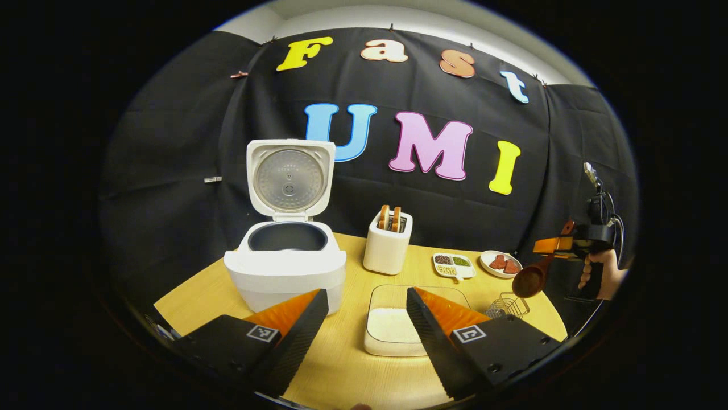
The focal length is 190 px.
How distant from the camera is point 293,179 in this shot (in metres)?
0.47

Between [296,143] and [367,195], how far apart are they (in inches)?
16.72

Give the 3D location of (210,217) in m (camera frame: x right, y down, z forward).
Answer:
(-0.821, 0.050, 0.707)

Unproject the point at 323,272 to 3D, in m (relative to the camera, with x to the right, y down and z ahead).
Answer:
(-0.064, 0.112, 0.266)

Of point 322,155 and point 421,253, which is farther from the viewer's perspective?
point 421,253

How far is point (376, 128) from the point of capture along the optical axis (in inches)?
27.42

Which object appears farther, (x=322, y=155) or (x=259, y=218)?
(x=259, y=218)

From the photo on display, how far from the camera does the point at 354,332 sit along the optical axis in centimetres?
30.7

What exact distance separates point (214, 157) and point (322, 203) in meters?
0.74

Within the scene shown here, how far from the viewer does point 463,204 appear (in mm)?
739

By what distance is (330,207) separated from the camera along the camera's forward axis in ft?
2.62

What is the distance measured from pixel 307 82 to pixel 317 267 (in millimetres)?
907

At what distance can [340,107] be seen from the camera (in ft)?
2.23

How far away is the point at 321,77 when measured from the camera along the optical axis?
2.087 feet

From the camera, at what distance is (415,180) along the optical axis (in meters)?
0.74

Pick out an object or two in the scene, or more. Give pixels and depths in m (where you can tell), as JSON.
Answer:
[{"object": "rice cooker", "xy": [286, 267], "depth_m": 0.256}, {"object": "rice container", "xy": [393, 324], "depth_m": 0.308}, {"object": "wire chopstick holder", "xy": [508, 304]}]

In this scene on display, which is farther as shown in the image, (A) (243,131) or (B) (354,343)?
(A) (243,131)

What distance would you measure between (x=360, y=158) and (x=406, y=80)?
1.588ft
